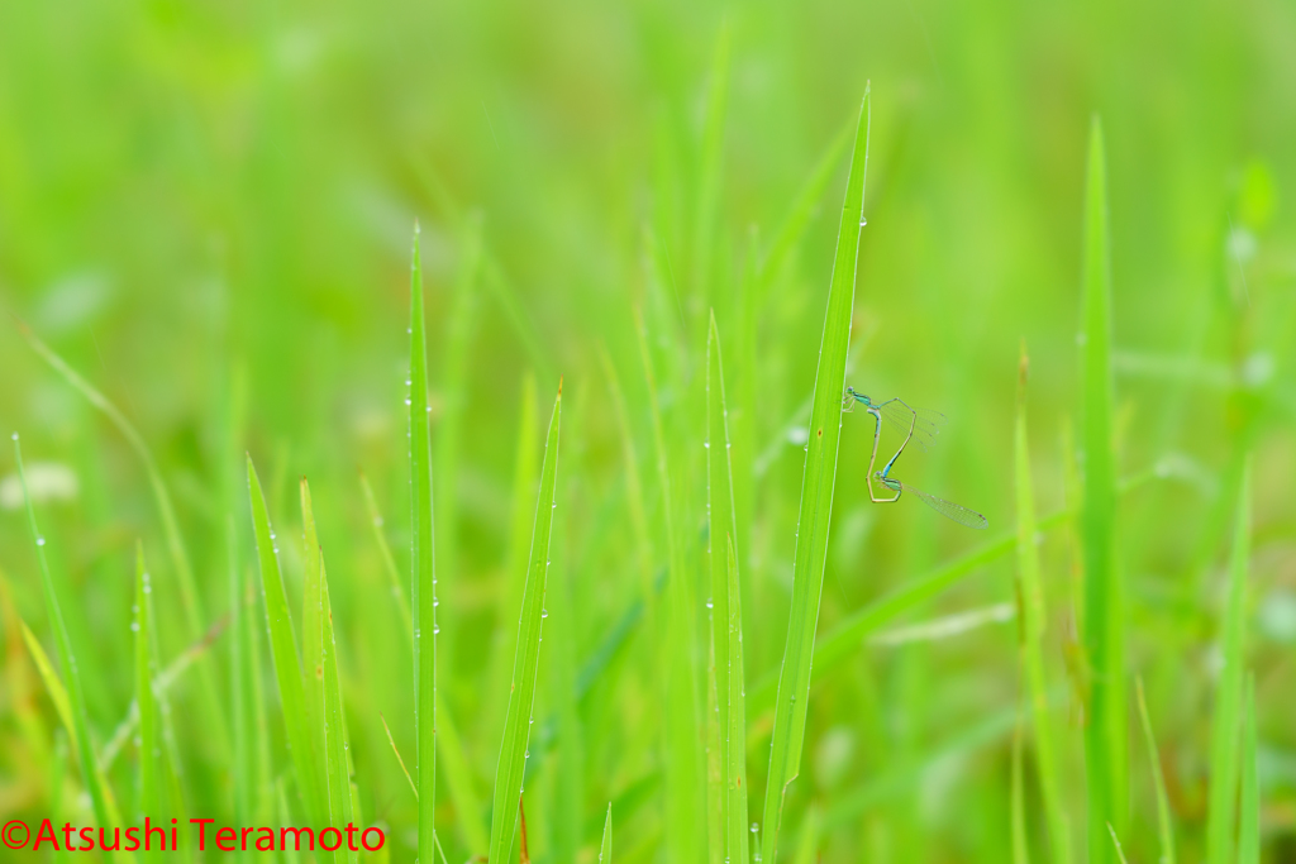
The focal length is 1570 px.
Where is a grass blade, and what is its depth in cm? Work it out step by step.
Pixel: (162, 511)
Endpoints: (25, 325), (224, 745)
Size in pixels = √((224 − 25)² + (745 − 325)²) = 465 px
True size ≈ 8.4 cm
Depth = focal length × true size ÷ size in pixels = 1570 × 8.4 ÷ 465 = 28.4 cm
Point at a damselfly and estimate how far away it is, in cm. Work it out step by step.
Pixel: (935, 502)
Endpoints: (875, 476), (989, 526)
Size in pixels = √((989 − 875)² + (526 − 476)²) = 124 px
True size ≈ 2.1 cm
Depth = focal length × true size ÷ size in pixels = 1570 × 2.1 ÷ 124 = 26.6 cm
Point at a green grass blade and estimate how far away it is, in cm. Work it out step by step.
Pixel: (915, 597)
Endpoints: (752, 695), (1156, 473)
Size in pixels = √((1156 − 752)² + (695 − 473)²) = 461 px
True size ≈ 7.8 cm
Depth = focal length × true size ÷ size in pixels = 1570 × 7.8 ÷ 461 = 26.6 cm
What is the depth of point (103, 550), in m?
0.354
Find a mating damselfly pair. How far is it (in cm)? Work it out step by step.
Pixel: (913, 433)
Endpoints: (853, 387), (970, 528)
Size in pixels = √((970 − 853)² + (528 − 387)²) = 183 px
True size ≈ 3.3 cm
Depth = focal length × true size ÷ size in pixels = 1570 × 3.3 ÷ 183 = 28.3 cm
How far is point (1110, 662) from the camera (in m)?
0.271
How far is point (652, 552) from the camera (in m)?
0.283
